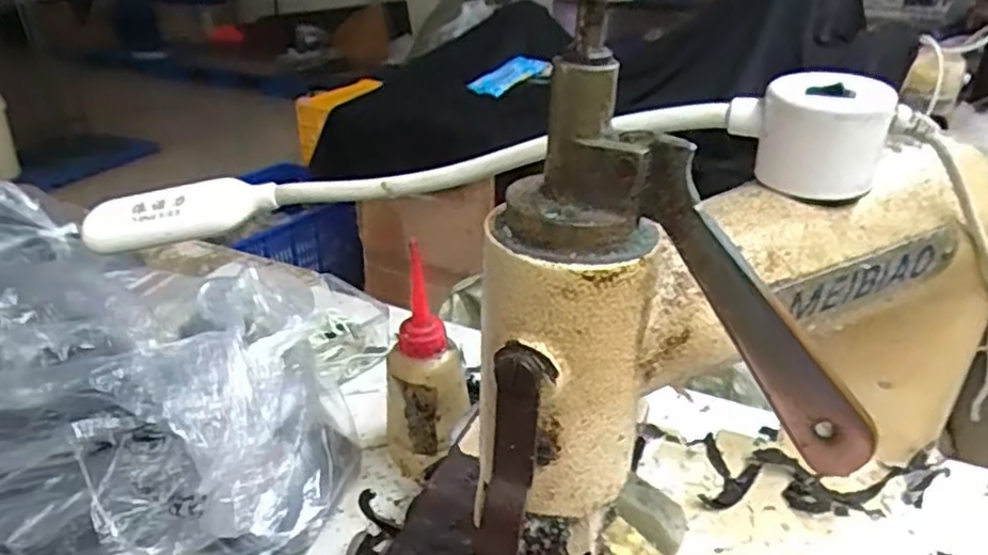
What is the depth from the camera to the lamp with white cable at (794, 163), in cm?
27.2
